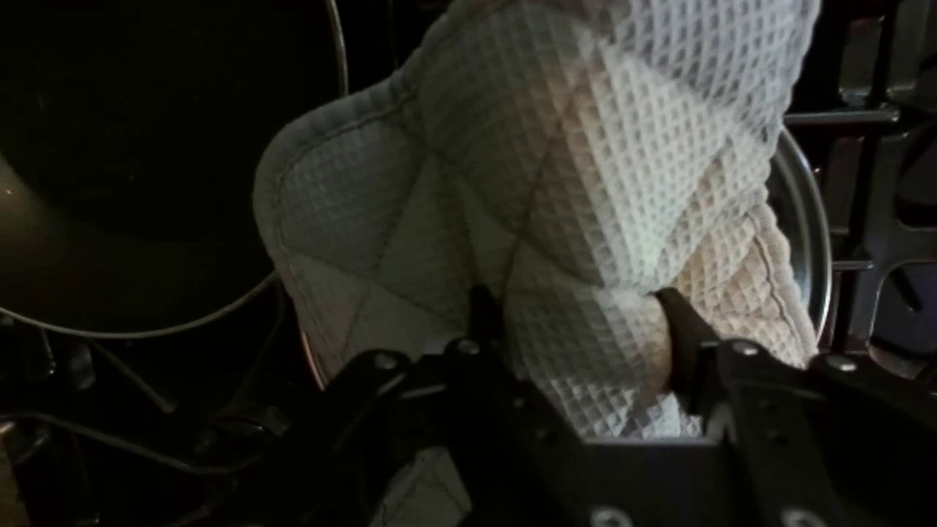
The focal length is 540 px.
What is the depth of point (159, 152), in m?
0.236
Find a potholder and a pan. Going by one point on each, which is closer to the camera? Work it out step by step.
Potholder: pixel (439, 241), depth ≈ 15.3 cm
Pan: pixel (147, 191), depth ≈ 24.1 cm
Compare the depths: 15.3 < 24.1
Closer to the camera: potholder
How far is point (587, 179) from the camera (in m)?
0.124
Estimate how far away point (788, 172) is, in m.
0.208
